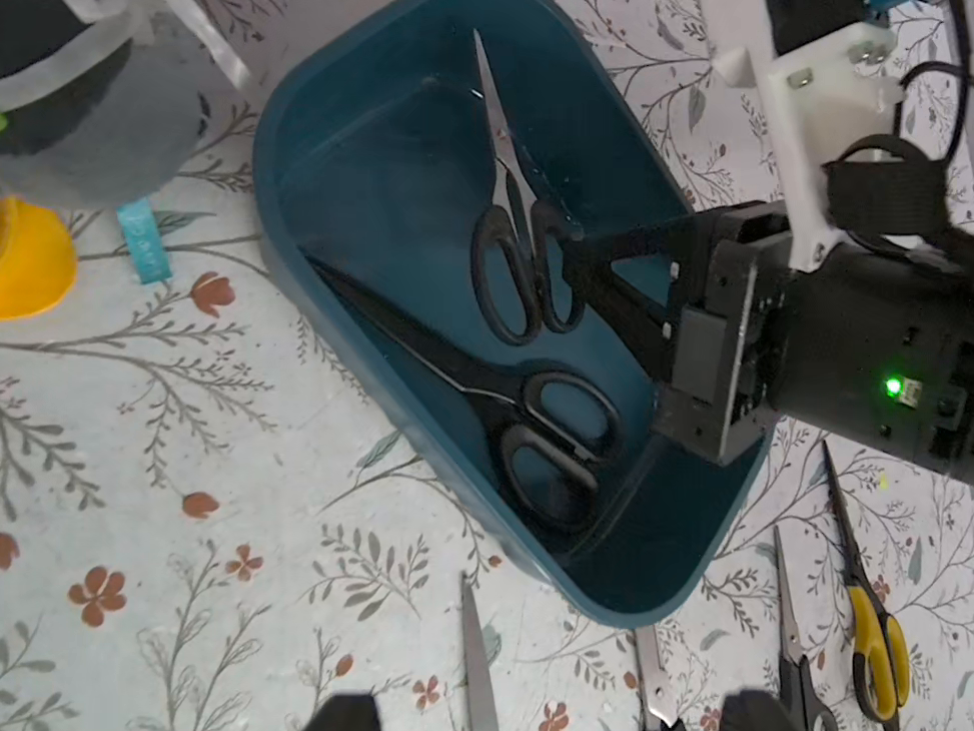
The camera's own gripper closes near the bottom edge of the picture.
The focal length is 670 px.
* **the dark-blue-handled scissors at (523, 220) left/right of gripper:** left
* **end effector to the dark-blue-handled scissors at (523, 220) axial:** 197 mm
